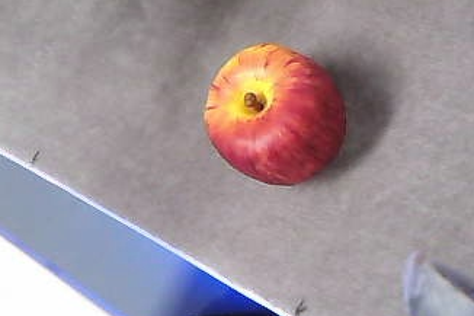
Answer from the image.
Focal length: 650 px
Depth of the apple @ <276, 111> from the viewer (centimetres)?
31.9 cm

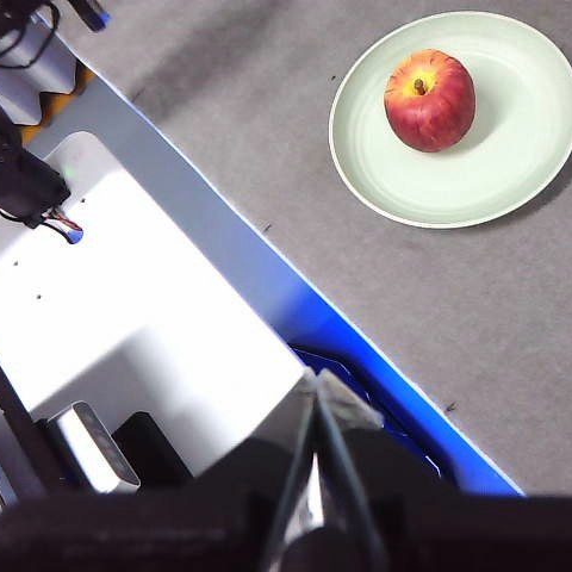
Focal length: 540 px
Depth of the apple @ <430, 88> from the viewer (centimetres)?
39.7 cm

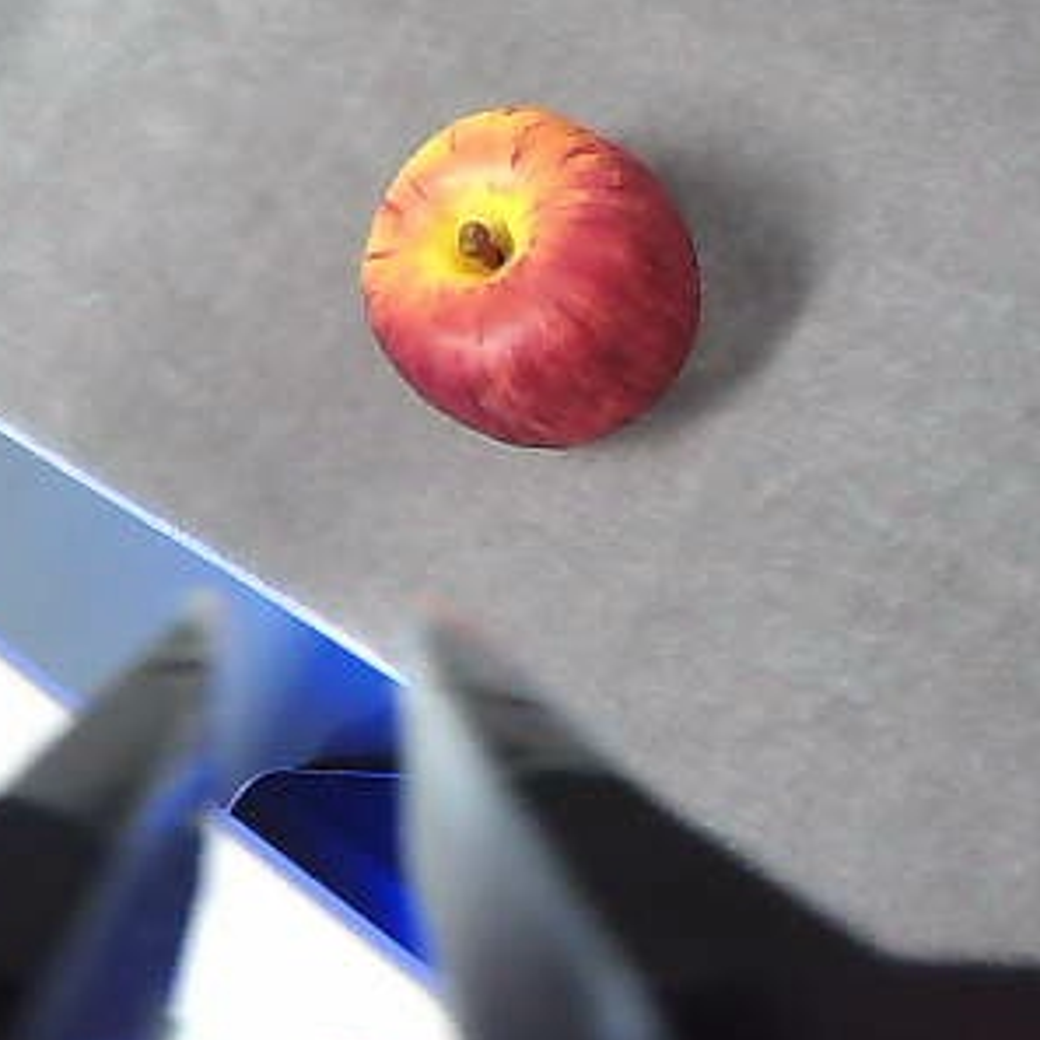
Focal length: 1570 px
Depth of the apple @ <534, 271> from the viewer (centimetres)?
32.0 cm

